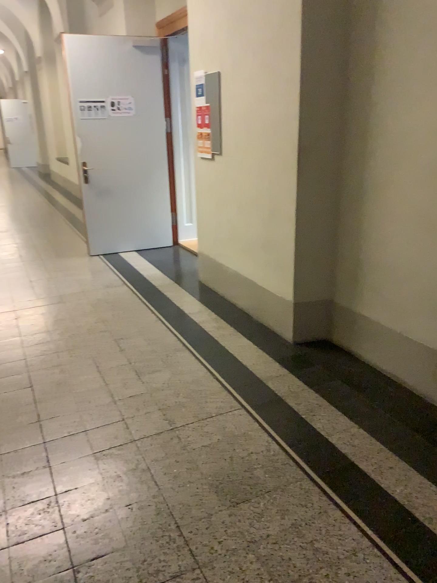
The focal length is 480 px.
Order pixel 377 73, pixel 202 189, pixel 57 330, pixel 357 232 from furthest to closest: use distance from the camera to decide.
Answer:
1. pixel 202 189
2. pixel 57 330
3. pixel 357 232
4. pixel 377 73

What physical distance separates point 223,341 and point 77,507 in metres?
1.65

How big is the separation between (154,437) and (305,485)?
0.77m

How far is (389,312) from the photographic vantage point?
2801 millimetres

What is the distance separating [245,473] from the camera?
7.01 feet

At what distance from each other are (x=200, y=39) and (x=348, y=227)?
2.11m

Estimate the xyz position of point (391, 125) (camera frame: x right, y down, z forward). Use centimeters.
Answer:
(93, -85, 258)

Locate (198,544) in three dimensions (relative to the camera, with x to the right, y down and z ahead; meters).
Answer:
(-0.07, 0.96, 1.78)

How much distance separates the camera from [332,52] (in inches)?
111

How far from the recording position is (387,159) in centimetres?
265

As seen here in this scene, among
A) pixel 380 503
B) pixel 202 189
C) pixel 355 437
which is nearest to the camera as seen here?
pixel 380 503

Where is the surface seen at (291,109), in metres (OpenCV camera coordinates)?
(0.44, -1.05, 2.90)

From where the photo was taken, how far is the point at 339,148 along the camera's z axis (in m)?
3.02

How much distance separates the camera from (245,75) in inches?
132

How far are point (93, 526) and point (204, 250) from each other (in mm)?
2941

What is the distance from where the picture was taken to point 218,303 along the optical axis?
4.14 m

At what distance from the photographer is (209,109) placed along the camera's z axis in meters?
3.93

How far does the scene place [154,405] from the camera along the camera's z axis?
8.77ft

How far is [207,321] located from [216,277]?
0.71 meters

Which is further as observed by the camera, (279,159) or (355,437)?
(279,159)

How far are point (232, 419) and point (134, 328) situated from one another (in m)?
1.40

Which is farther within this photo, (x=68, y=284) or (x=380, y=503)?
(x=68, y=284)

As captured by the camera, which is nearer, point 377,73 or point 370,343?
point 377,73
